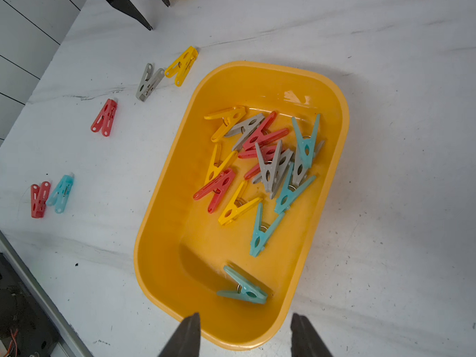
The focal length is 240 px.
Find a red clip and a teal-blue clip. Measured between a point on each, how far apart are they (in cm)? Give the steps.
Red clip: pixel (103, 123), depth ≈ 37.3 cm
Teal-blue clip: pixel (247, 293), depth ≈ 25.3 cm
Difference in the image plane ≈ 30.6 cm
Depth difference = 37.3 - 25.3 = 12.0 cm
Total distance = √(difference in the image plane² + depth difference²) = √(30.6² + 12.0²) = 32.9 cm
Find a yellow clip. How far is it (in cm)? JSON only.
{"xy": [182, 65], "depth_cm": 34.9}
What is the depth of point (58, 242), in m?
0.368
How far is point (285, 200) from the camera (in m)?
0.267
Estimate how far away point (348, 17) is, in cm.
29.4
